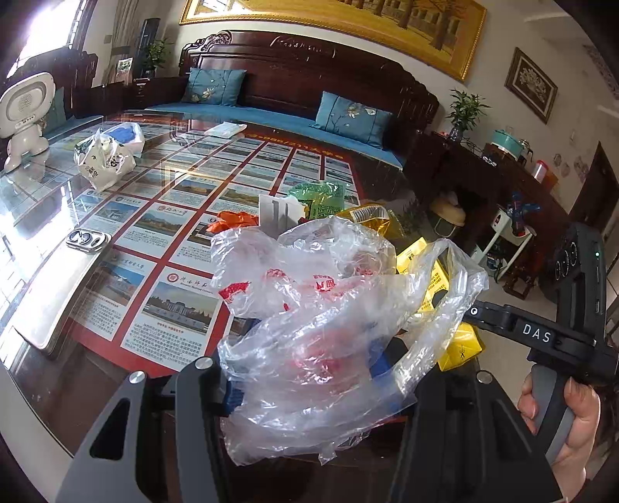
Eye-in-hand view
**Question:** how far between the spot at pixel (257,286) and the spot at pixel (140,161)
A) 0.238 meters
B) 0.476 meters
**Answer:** B) 0.476 meters

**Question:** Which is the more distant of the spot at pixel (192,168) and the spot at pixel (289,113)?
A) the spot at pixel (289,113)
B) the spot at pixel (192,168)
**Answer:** A) the spot at pixel (289,113)

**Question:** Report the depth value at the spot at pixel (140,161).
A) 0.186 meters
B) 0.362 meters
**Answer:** B) 0.362 meters

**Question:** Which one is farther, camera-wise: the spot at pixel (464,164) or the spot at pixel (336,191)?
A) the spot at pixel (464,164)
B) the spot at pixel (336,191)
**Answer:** A) the spot at pixel (464,164)

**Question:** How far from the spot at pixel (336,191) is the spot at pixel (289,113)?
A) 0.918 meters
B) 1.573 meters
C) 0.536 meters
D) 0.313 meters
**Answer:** B) 1.573 meters

